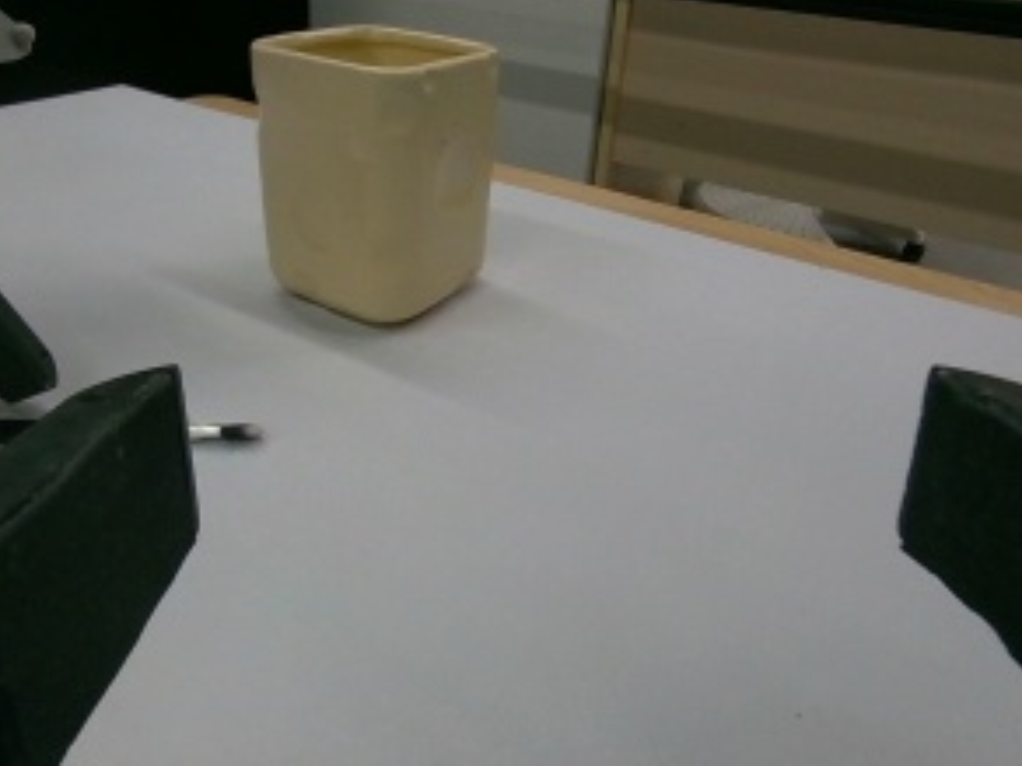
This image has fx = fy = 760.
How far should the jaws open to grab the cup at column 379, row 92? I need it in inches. ~3.8 in.
